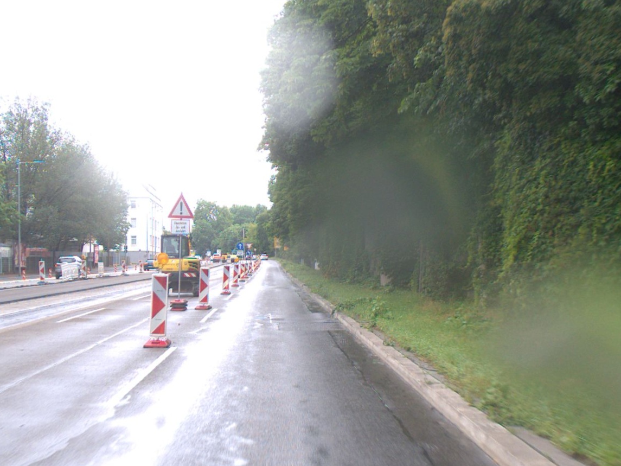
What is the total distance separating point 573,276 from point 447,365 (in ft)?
14.2

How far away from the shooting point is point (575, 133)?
46.0ft

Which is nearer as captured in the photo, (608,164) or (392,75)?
(608,164)

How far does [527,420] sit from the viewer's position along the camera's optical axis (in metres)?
7.60

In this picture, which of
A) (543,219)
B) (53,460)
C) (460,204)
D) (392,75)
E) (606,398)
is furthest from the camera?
(460,204)

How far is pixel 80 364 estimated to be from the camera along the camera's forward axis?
42.8ft

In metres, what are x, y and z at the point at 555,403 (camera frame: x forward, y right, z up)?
(7.97, 2.23, -1.48)

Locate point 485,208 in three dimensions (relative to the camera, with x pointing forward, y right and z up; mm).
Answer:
(19383, 3851, 509)

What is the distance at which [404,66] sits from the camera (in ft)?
73.8

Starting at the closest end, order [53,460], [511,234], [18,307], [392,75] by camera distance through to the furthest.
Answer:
1. [53,460]
2. [511,234]
3. [392,75]
4. [18,307]

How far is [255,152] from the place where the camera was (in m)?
44.7

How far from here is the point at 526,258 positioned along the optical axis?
50.1 feet

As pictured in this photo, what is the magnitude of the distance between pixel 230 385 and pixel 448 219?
13.4m

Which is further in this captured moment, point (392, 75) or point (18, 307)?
point (18, 307)

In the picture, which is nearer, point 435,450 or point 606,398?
point 435,450

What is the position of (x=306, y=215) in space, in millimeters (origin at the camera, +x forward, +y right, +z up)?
(70810, -340, 1390)

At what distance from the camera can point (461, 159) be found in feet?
63.6

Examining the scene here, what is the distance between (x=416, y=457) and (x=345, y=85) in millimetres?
17895

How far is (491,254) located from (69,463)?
1394cm

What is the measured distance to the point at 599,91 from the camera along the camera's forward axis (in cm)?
1307

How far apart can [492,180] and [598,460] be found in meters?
13.6

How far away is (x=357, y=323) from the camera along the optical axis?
1927cm

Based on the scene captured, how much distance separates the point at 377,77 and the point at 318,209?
43080 millimetres
